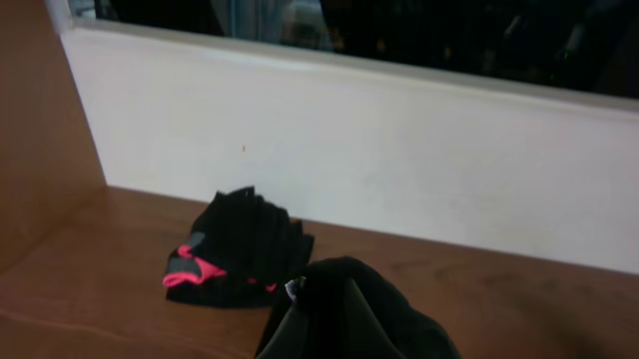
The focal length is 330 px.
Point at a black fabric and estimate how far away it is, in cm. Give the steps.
Pixel: (258, 245)
Edges: (200, 304), (279, 207)
Size in pixels = sqrt((279 - 200)^2 + (304 - 207)^2) = 125 px
Actual size: about 22.1 cm
Distance = focal length * actual size / size in pixels = 330 * 22.1 / 125 = 58.3 cm
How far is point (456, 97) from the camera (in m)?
0.589
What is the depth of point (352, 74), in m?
0.590
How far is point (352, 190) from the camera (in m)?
0.727
